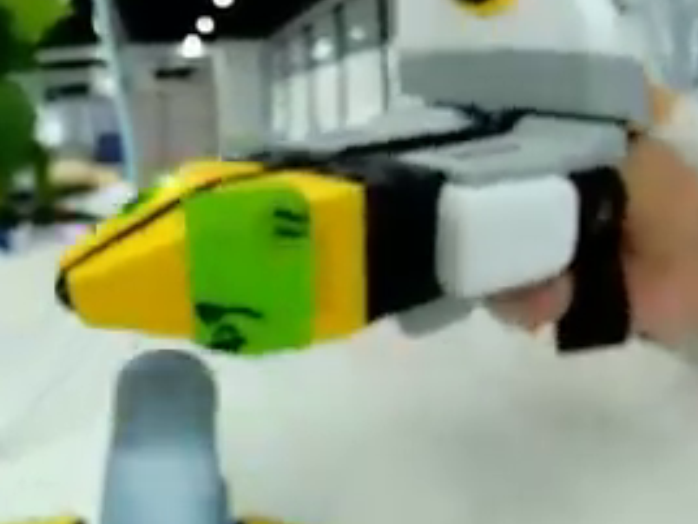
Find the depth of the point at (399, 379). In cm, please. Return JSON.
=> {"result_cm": 24.9}
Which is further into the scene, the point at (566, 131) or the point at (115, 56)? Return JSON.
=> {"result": "point at (115, 56)"}
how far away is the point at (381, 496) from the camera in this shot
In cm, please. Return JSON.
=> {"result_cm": 16.1}
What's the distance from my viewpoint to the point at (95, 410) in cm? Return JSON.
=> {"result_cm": 19.5}
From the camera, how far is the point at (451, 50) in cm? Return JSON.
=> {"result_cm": 15.6}
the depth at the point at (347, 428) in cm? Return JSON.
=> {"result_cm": 20.3}
